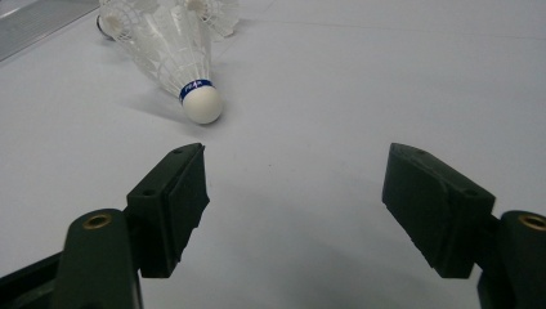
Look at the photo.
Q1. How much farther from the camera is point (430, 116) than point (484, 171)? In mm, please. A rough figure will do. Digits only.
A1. 30

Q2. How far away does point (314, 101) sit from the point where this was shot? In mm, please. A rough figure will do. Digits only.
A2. 195

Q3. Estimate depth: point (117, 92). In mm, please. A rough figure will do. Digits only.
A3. 237

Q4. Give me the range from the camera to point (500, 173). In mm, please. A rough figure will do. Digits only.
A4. 141

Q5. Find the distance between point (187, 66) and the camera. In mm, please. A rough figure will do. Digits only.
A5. 185

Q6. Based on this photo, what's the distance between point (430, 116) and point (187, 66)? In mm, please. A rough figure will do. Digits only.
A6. 159

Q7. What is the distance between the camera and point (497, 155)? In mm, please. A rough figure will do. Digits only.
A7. 149

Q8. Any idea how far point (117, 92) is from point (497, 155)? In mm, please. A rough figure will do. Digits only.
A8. 272

